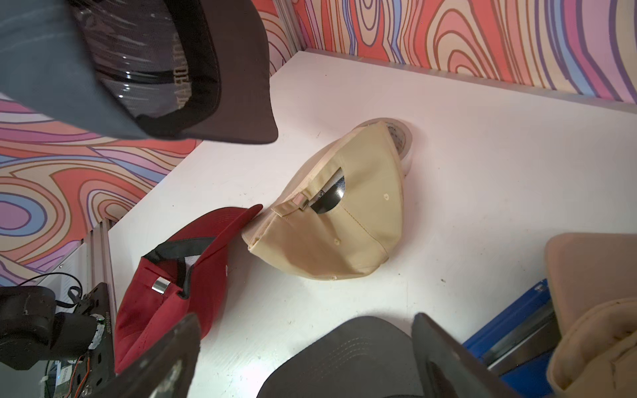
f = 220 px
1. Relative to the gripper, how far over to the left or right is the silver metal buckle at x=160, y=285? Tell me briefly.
About 0.220 meters left.
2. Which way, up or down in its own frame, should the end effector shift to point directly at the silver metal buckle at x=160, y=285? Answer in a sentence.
It's down in the gripper's frame.
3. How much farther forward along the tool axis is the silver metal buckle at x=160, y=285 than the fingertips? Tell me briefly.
Close to 0.177 meters.
